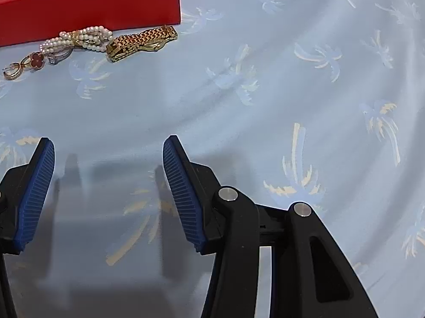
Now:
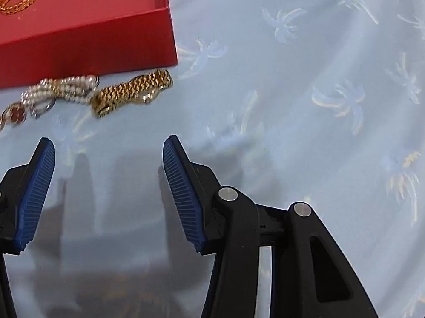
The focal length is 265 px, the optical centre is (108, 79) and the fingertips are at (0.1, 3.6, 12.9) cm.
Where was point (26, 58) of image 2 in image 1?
[44, 15]
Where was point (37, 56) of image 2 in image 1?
[55, 13]
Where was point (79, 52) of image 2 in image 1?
[94, 11]
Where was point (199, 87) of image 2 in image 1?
[200, 41]
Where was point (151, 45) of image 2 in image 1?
[159, 5]
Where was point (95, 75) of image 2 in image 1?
[109, 30]
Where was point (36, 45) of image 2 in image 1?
[55, 2]
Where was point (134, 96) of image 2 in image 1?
[144, 44]
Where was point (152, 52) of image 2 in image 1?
[159, 11]
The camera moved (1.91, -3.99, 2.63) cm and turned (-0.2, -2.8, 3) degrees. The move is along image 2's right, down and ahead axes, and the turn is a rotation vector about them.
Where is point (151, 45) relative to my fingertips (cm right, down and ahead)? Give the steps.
Same point in image 1: (159, 5)
Lens distortion: too large to triangulate
Depth by eye ~ 17.1 cm
Right of the camera = (x - centre x) * depth / focal length = (151 - 108) * 17.1 / 265 = 2.8 cm
Down from the camera = (y - centre y) * depth / focal length = (45 - 79) * 17.1 / 265 = -2.2 cm
From the fingertips = (right, down, depth) - fingertips = (2.8, -2.2, 17.1) - (0.1, 3.6, 12.9) = (2.7, -5.8, 4.2) cm
Between the fingers? no
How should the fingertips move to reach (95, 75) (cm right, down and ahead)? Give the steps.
Same point in image 1: (109, 30)
Lens distortion: small
Without the rotation = (109, 30) rotated by (0.2, 2.8, -3) degrees = (119, 29)
Disparity in y = 29 - 75 = -46 px
Pixels from centre = 29 - 79 = -50 px
Depth = (focal length * move down - pixels from centre * move ahead) / disparity = (265 * (-3.99) - (-50) * 2.63) / (-46) = (-1057.35 - (-131.5)) / (-46) = -925.85 / (-46) = 20.1 cm
Right of the camera = (x - centre x) * depth / focal length = (95 - 108) * 20.1 / 265 = -1.0 cm
Down from the camera = (y - centre y) * depth / focal length = (75 - 79) * 20.1 / 265 = -0.3 cm
From the fingertips = (right, down, depth) - fingertips = (-1.0, -0.3, 20.1) - (0.1, 3.6, 12.9) = (-1.1, -3.9, 7.2) cm
Between the fingers? no
